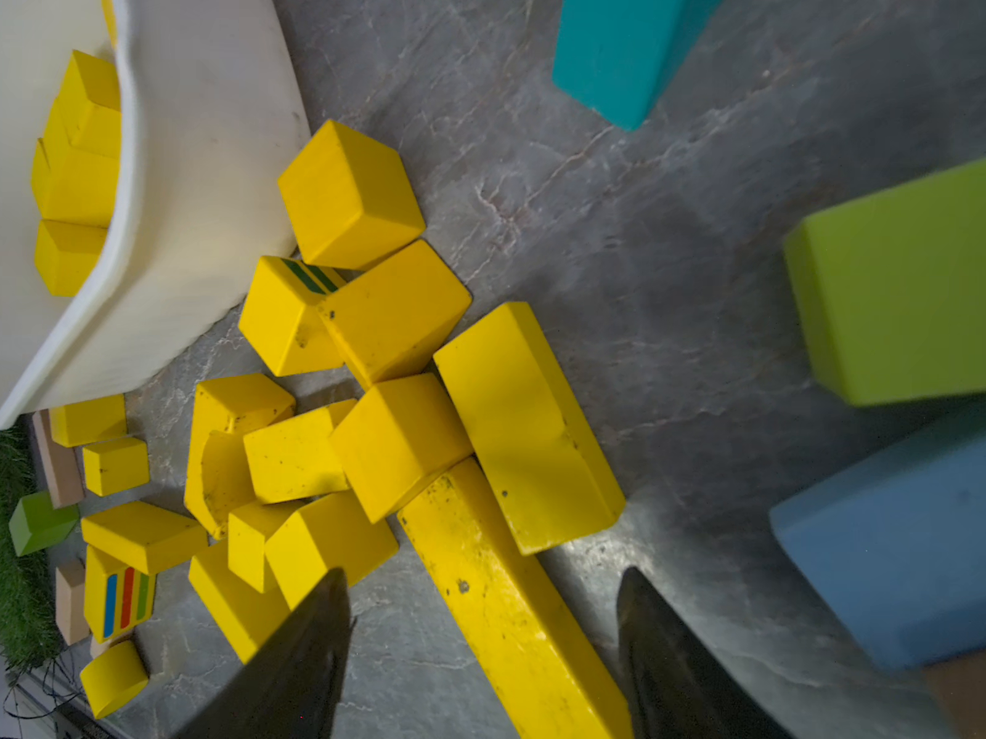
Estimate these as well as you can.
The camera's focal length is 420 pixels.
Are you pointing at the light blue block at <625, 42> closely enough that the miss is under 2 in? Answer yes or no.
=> no
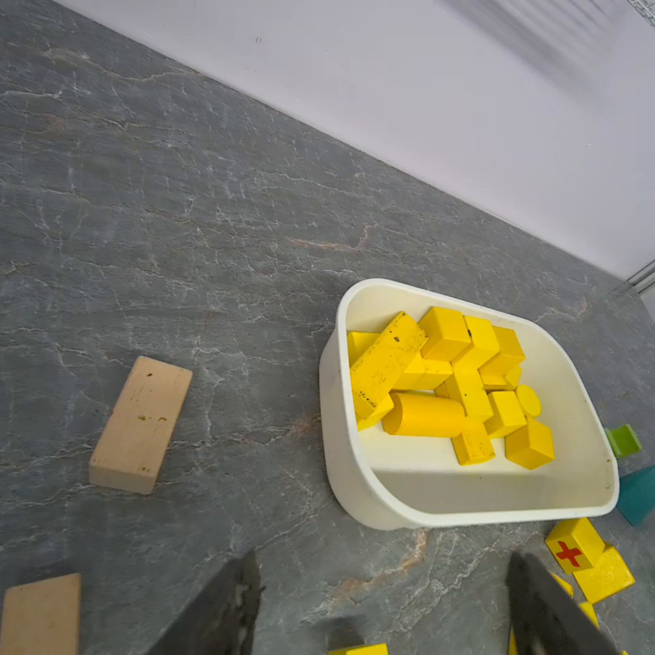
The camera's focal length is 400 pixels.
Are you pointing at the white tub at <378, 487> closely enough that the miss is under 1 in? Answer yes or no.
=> no
